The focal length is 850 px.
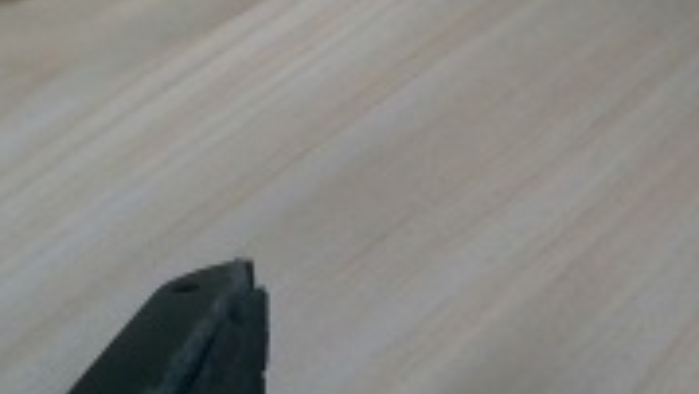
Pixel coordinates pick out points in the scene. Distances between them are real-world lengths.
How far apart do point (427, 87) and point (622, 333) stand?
0.239 ft

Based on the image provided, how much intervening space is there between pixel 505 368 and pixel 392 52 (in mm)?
83

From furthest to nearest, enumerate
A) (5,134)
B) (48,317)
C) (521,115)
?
1. (521,115)
2. (5,134)
3. (48,317)

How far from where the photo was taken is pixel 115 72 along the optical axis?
193 mm

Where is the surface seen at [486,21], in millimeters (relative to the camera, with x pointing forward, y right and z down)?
(216, 35, -44)

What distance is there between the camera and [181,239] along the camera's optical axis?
0.172m

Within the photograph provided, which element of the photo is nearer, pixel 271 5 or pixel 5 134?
pixel 5 134

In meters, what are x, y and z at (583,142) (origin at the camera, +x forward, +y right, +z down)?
(0.198, 0.056, -0.013)

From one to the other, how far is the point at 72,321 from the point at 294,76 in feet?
0.245

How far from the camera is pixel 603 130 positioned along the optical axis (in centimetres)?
20.1

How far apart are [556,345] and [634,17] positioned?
0.337ft

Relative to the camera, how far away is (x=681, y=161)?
0.199 meters

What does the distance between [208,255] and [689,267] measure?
0.104m

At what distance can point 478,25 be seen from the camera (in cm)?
21.5

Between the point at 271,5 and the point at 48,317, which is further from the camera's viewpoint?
the point at 271,5

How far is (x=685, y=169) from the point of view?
198 millimetres

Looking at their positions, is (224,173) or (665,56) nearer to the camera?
(224,173)

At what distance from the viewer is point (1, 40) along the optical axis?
194 mm

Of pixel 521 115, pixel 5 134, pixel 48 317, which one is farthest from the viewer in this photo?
pixel 521 115

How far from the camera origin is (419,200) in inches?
7.24

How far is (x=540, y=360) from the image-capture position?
0.166 meters

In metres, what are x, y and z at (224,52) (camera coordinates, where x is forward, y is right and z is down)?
(0.200, -0.028, -0.032)

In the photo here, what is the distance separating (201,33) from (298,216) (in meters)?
0.053
